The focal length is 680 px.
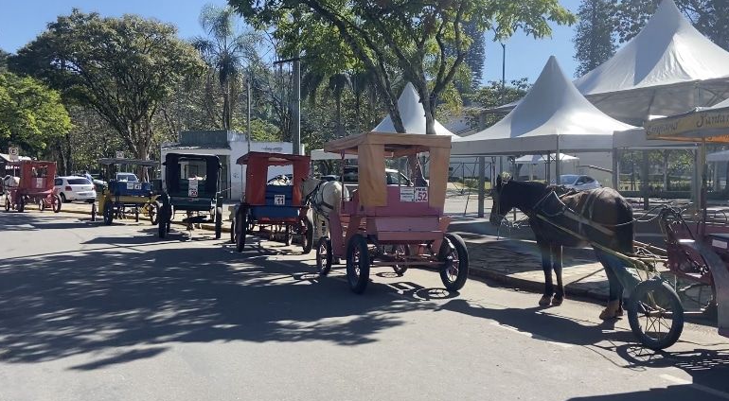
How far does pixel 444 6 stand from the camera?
48.3ft

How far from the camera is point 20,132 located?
128 feet

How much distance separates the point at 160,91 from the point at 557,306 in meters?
28.1

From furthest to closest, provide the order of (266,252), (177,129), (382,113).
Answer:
(177,129) > (382,113) > (266,252)

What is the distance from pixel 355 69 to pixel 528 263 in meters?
8.79

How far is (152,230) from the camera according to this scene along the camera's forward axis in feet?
68.9

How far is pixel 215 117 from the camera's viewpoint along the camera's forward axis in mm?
51629

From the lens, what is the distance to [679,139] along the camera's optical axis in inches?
345

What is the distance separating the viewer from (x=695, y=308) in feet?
28.7

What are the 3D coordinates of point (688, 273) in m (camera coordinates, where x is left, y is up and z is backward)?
(-3.48, -0.79, -7.24)

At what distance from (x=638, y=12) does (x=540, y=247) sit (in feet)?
174

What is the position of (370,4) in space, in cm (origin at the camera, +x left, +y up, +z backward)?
(-14, 445, -1538)

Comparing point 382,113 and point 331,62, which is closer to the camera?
point 331,62

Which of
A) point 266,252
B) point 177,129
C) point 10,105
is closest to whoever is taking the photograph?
point 266,252

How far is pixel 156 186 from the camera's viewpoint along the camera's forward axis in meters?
21.3

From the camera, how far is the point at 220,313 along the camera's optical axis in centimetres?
871

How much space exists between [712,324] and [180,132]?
120ft

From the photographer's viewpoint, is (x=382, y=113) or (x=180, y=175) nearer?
(x=180, y=175)

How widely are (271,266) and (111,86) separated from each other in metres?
24.2

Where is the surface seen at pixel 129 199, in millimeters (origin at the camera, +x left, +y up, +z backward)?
(7748, 48, -22459)

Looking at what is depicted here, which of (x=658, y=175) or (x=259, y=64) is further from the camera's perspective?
(x=658, y=175)

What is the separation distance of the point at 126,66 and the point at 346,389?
97.1ft

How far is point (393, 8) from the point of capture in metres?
14.9
